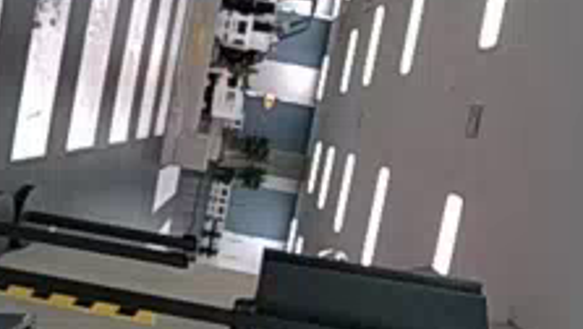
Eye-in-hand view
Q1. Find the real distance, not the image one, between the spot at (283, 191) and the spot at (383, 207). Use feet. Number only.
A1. 16.8

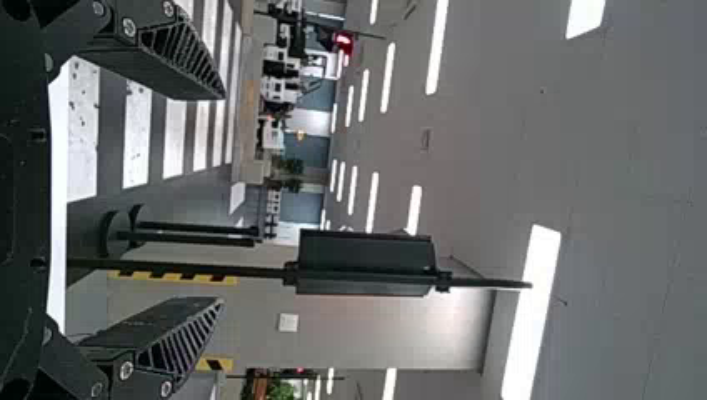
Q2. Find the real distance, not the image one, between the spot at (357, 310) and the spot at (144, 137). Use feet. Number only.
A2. 6.4

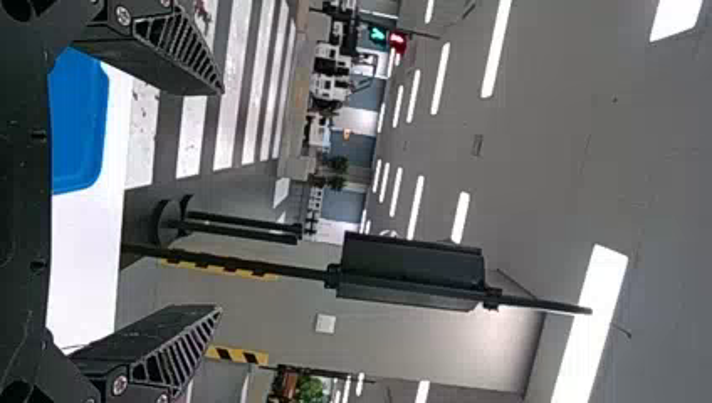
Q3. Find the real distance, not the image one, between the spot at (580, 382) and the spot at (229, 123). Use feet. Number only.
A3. 10.7

